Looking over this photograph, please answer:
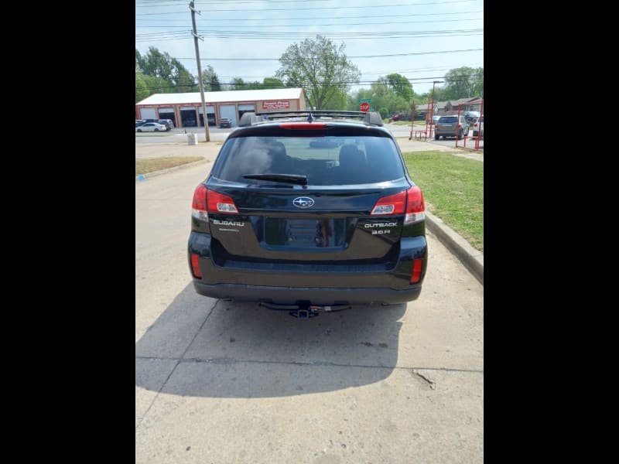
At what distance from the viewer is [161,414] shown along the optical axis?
6.95 feet

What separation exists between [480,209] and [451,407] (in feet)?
14.9

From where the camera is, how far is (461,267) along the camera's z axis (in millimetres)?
4160

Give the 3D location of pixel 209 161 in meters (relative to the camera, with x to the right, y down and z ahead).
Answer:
(-4.84, -3.42, 16.39)

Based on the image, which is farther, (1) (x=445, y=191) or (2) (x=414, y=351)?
(1) (x=445, y=191)

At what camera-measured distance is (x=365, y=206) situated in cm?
234

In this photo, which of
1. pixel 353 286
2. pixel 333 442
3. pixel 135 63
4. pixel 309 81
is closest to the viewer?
pixel 135 63

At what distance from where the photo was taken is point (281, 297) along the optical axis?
97.4 inches

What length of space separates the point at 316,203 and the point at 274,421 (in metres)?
1.40

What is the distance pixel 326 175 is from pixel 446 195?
5.41 metres

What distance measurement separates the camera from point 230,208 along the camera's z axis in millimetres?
2436

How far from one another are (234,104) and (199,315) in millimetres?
56553

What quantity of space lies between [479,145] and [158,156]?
56.3 ft

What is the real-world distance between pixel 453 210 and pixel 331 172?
4.15 m

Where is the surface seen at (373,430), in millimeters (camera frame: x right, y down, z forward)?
(369, 1148, 1965)

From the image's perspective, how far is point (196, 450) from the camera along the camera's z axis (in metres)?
1.87

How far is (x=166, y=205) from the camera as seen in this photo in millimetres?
7703

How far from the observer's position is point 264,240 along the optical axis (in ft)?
7.98

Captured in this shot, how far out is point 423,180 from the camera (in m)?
9.00

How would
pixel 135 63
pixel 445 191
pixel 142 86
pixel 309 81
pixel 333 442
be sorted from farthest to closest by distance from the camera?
pixel 142 86 > pixel 309 81 > pixel 445 191 > pixel 333 442 > pixel 135 63

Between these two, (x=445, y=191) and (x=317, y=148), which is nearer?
(x=317, y=148)

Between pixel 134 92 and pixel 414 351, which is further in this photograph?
pixel 414 351

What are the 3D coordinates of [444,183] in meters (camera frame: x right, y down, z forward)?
(3.36, -1.20, 8.45)
